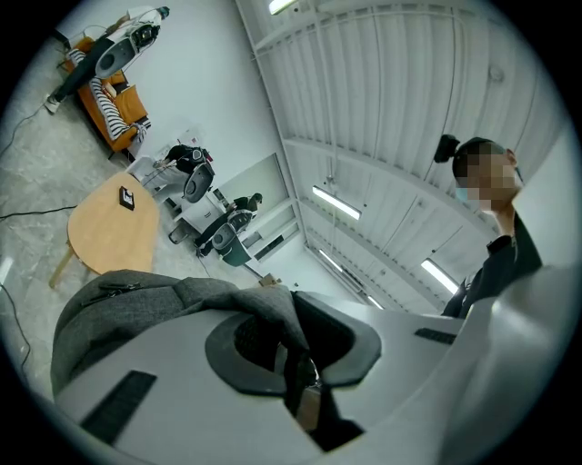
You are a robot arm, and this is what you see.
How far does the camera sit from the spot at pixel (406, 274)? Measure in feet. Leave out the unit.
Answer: 7.4
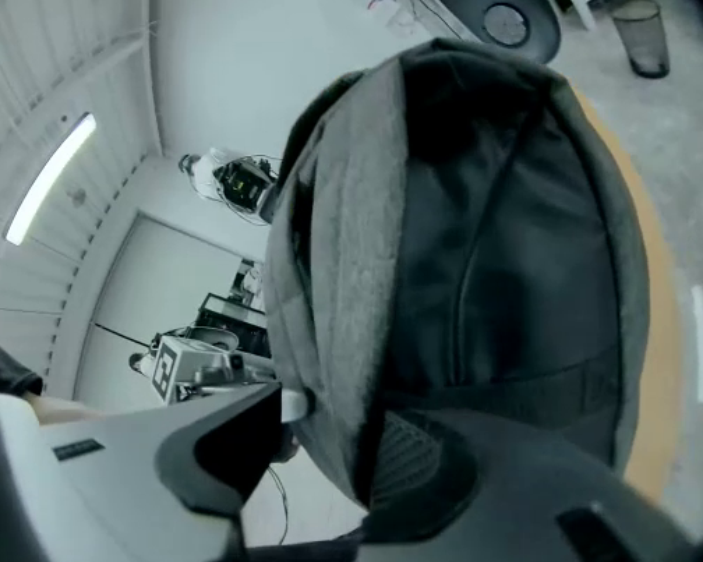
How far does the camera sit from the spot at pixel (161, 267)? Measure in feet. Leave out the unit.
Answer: 7.4
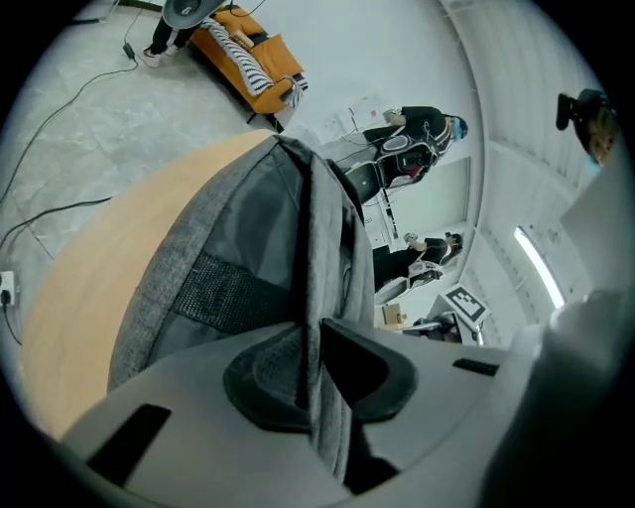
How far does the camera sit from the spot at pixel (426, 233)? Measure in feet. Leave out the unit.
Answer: 9.2
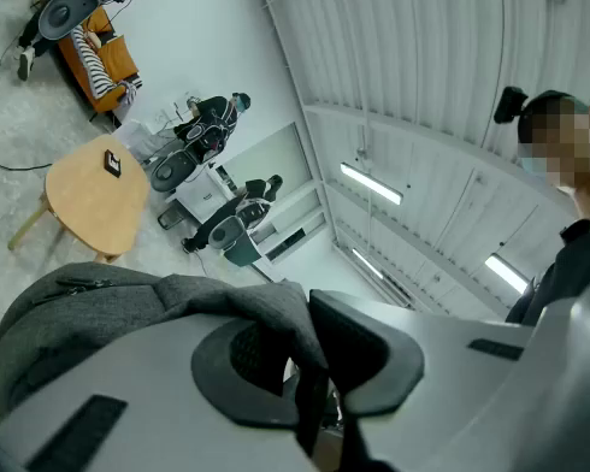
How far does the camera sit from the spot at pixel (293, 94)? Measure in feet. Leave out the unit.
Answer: 8.0
